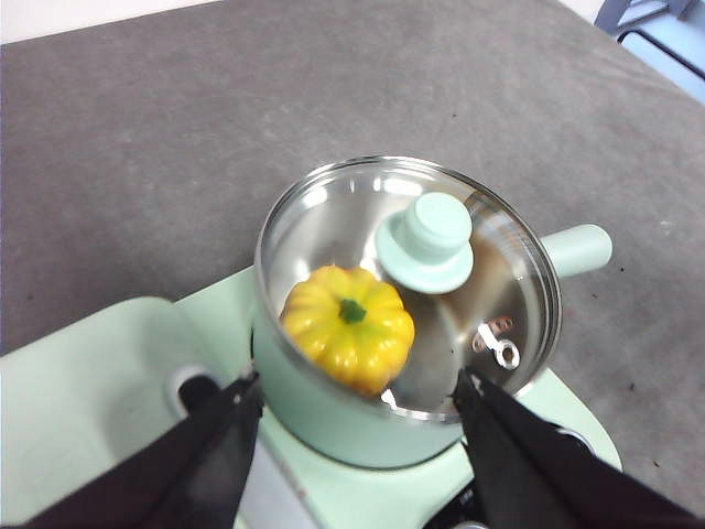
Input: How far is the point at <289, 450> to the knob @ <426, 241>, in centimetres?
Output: Close to 14.3 cm.
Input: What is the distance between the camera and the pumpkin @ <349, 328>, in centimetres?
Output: 27.6 cm from the camera.
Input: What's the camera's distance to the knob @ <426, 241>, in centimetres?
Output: 22.4 cm, roughly.
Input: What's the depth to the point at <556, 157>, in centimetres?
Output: Roughly 57.8 cm from the viewpoint.
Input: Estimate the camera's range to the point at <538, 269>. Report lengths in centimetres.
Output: I'd say 27.7 cm.
